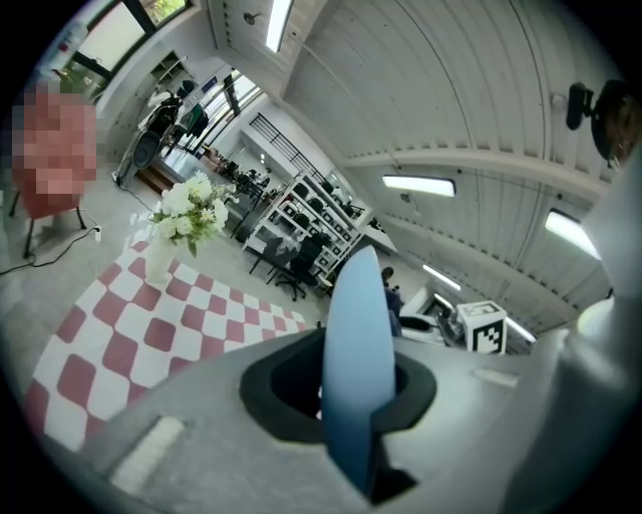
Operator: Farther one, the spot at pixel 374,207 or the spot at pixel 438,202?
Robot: the spot at pixel 374,207
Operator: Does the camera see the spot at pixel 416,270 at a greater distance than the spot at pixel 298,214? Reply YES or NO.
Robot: YES
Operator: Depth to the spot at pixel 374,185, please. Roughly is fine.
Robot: 3.3 m
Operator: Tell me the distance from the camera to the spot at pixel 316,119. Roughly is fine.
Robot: 2.5 m
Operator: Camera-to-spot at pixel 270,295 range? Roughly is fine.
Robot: 2.1 m
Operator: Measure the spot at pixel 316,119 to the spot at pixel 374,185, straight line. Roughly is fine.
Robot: 1.9 m
